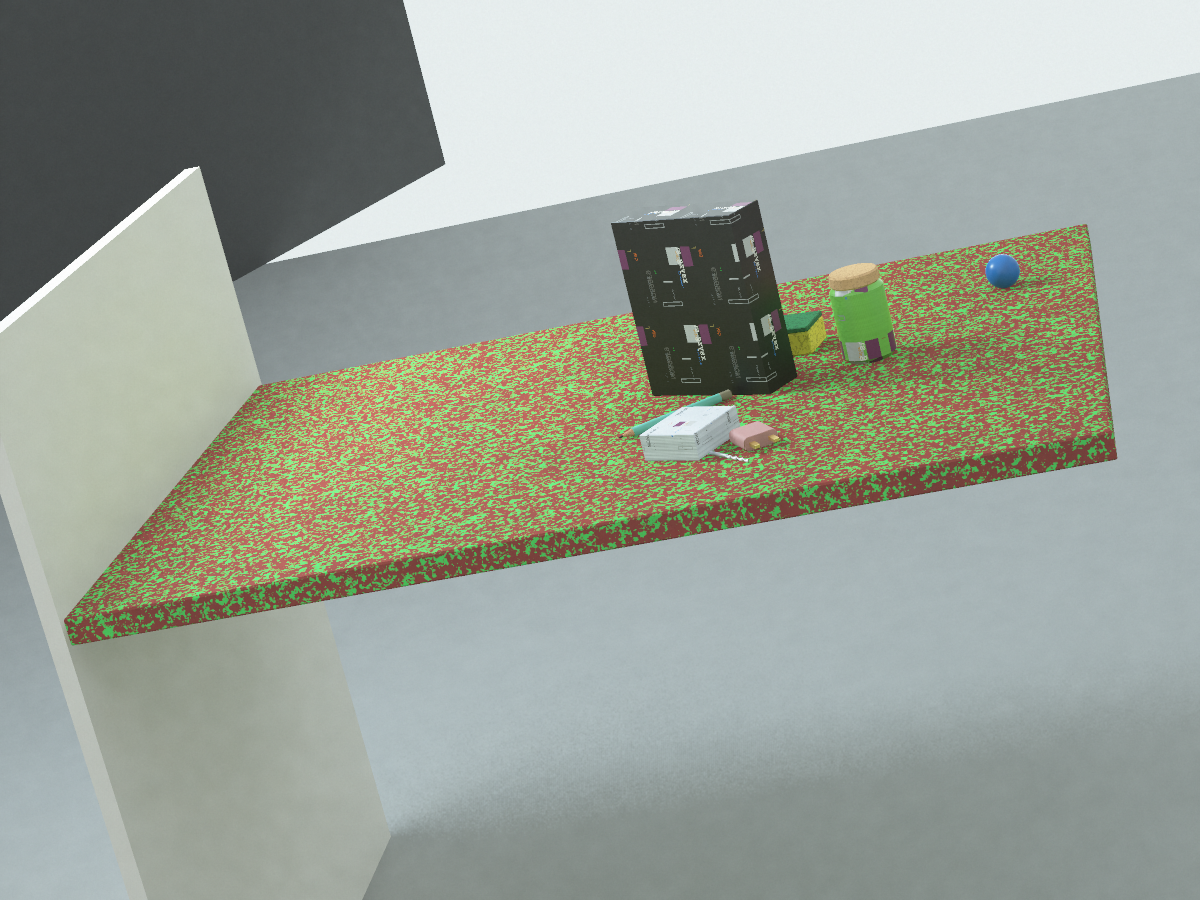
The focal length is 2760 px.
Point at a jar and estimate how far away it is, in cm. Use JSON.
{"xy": [861, 313], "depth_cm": 305.1}
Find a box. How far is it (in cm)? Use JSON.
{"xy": [705, 299], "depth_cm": 305.5}
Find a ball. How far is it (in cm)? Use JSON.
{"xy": [1002, 271], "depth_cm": 321.2}
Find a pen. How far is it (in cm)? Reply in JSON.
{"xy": [700, 403], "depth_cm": 305.3}
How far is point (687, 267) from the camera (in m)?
3.053
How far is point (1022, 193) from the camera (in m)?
6.513
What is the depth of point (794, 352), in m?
3.169
